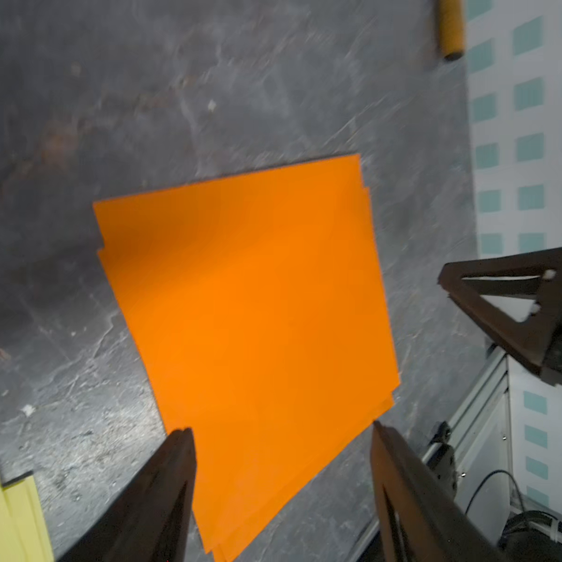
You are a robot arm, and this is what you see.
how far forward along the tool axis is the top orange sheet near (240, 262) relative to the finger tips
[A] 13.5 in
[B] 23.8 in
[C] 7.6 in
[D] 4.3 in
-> [D]
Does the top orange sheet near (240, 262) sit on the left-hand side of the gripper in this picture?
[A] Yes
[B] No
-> [A]
